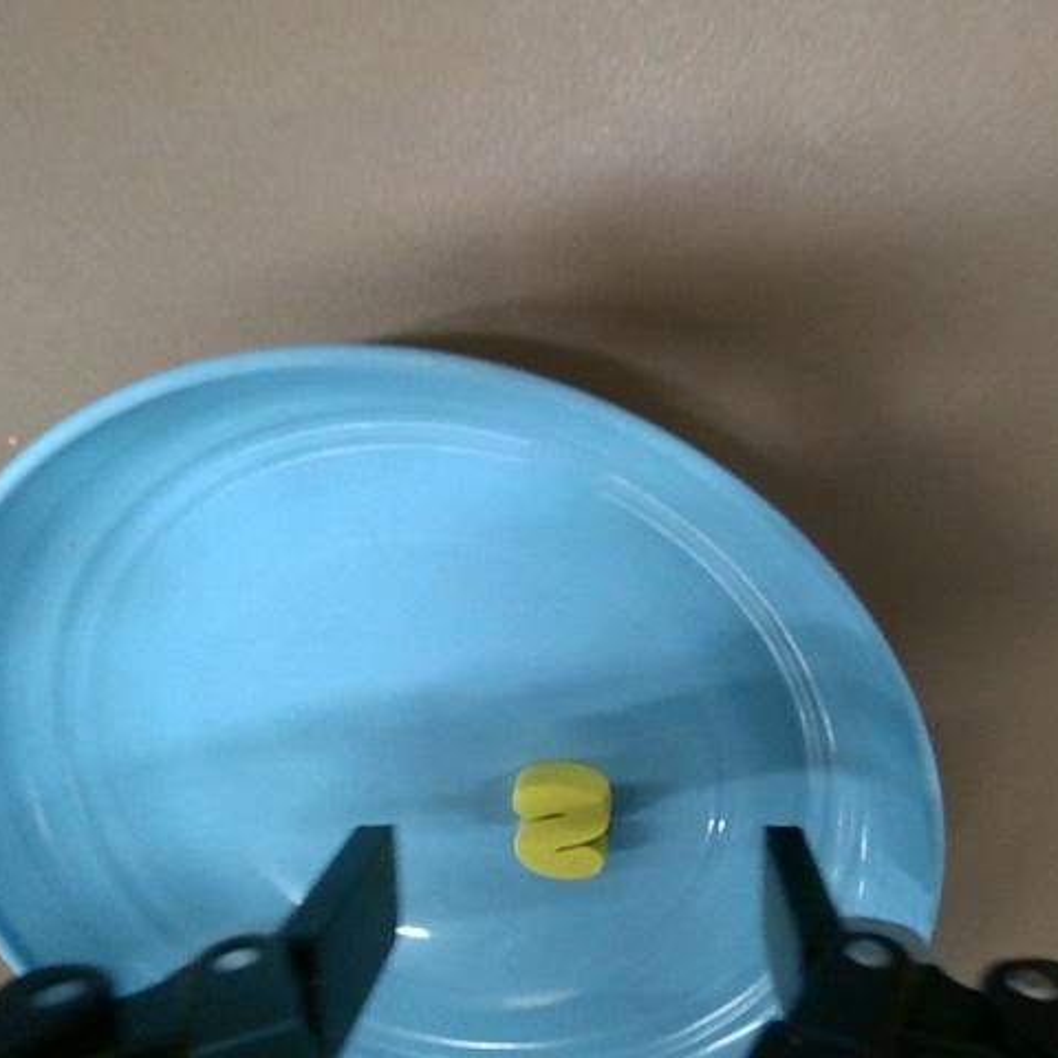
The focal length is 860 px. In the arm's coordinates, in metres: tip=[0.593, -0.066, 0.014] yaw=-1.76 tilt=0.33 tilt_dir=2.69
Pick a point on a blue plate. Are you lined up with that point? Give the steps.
Blue plate: pixel (289, 596)
Where the gripper would land: (584, 833)
Gap right in the picture: about -0.056 m
Gap up in the picture: about 0.048 m
Picture right, in the arm's axes = (cos(yaw), sin(yaw)) = (cos(-1.76), sin(-1.76)) = (-0.188, -0.982)
Picture up, in the arm's axes = (-sin(yaw), cos(yaw)) = (0.982, -0.188)
Move = gap right * picture right + gap up * picture up = -0.056 * (-0.188, -0.982) + 0.048 * (0.982, -0.188) = (0.058, 0.046) m
New position = tip + move = (0.593, -0.066) + (0.058, 0.046) = (0.651, -0.020) m
Distance to move = sqrt(0.058^2 + 0.046^2) = 0.074 m
Lined up (within 0.02 m)? 0.074 >= 0.02, so no
